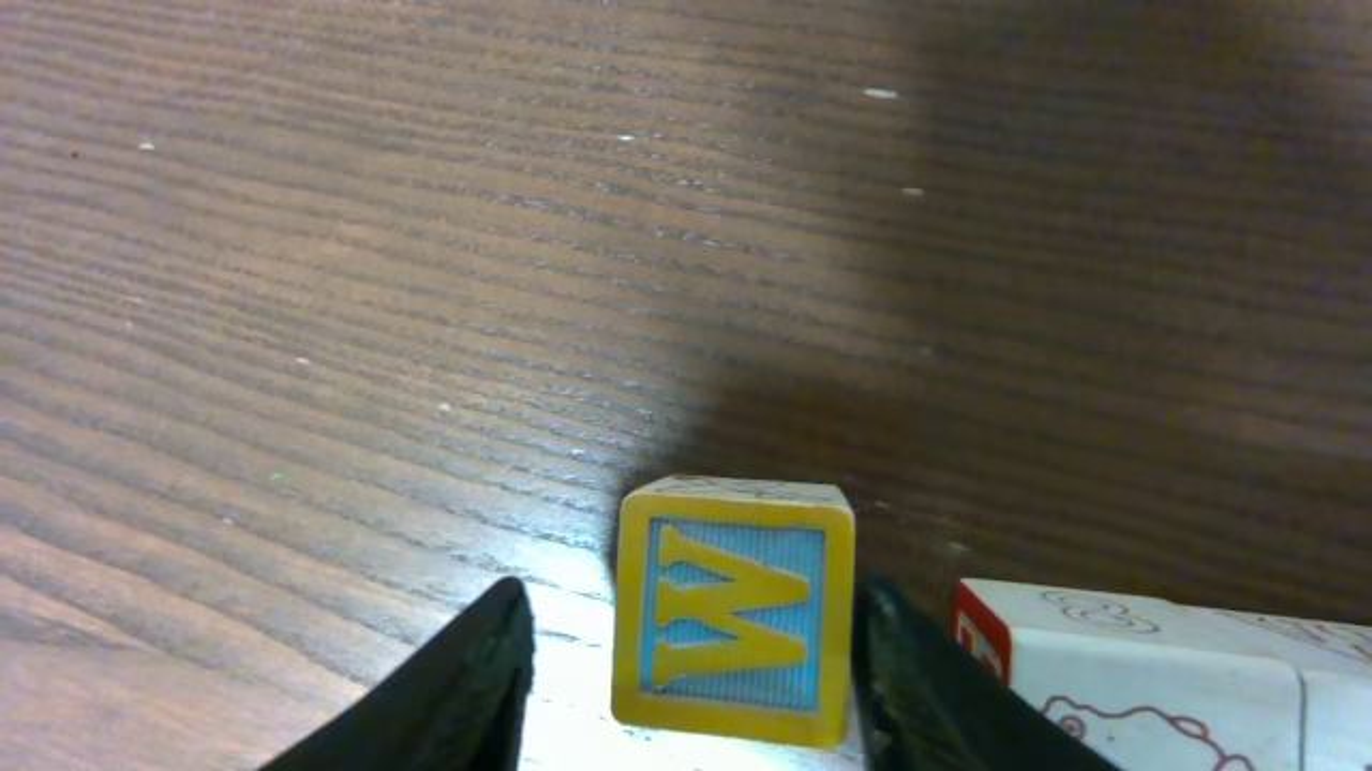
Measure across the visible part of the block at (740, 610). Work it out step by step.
Actual span ~ 2.9 cm
Edge pixels: (617, 604), (850, 616)
Apparent span = sqrt((850 - 617)**2 + (616 - 604)**2) = 233 px
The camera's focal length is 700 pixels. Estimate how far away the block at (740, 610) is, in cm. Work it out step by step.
Depth = focal length * actual span / apparent span = 700 * 2.9 / 233 = 8.7 cm
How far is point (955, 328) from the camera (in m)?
0.113
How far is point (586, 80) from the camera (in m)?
0.126
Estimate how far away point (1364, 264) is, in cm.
10.4
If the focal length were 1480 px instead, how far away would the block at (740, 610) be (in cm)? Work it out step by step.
Depth = focal length * actual span / apparent span = 1480 * 2.9 / 233 = 18.4 cm
